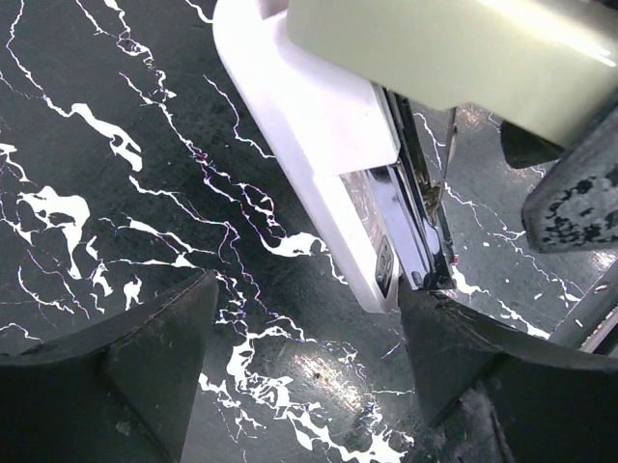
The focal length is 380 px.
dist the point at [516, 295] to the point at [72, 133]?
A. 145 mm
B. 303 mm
B
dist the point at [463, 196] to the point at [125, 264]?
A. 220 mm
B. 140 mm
A
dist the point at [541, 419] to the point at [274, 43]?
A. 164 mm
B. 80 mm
B
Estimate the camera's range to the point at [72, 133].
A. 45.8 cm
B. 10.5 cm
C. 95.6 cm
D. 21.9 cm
D
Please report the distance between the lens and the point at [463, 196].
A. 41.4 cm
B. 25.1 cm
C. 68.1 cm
B
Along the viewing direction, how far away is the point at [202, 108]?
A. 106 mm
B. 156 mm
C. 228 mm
C
